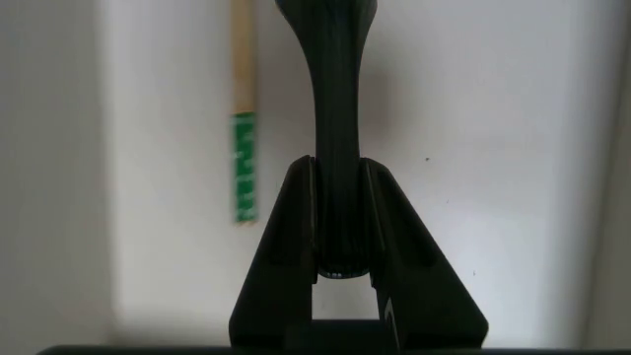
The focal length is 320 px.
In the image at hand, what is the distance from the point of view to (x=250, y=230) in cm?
24.6

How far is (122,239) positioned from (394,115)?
22.6 centimetres

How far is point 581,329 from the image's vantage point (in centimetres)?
20.7

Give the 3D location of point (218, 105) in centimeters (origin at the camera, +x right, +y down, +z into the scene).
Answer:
(-6.9, -5.2, 23.2)

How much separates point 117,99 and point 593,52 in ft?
1.008

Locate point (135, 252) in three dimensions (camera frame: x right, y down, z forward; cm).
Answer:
(-14.0, 5.9, 25.2)

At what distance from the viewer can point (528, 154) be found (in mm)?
214

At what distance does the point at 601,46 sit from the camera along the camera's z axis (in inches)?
7.56

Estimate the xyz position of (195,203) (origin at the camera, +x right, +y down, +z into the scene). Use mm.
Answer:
(-91, 20, 248)

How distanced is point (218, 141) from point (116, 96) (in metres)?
0.074

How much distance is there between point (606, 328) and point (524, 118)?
0.135 meters

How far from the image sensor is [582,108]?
0.199 meters

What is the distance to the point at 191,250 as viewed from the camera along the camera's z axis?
252mm

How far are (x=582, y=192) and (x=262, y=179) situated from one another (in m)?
0.210

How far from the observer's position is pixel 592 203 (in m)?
0.200

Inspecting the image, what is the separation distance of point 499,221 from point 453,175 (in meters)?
0.045

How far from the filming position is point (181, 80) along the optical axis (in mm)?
227

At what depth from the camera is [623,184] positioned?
18.5 centimetres
